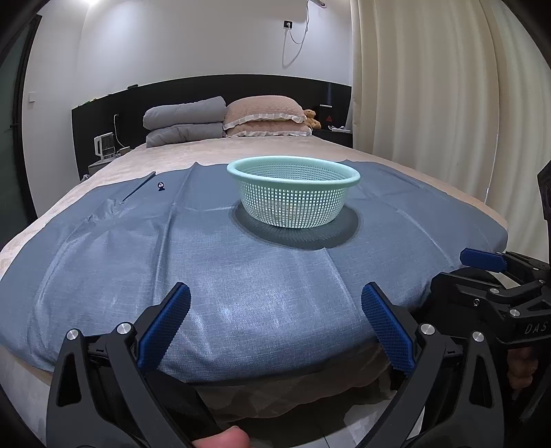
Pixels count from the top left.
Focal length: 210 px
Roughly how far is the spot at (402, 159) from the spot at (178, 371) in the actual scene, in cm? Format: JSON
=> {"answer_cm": 169.8}
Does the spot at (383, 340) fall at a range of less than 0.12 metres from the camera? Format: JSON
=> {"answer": true}
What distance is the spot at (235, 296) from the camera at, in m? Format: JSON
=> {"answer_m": 0.202}
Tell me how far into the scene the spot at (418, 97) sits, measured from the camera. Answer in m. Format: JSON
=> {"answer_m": 1.002}
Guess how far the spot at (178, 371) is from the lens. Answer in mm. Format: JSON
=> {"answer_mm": 144}
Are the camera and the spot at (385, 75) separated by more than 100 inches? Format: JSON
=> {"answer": false}
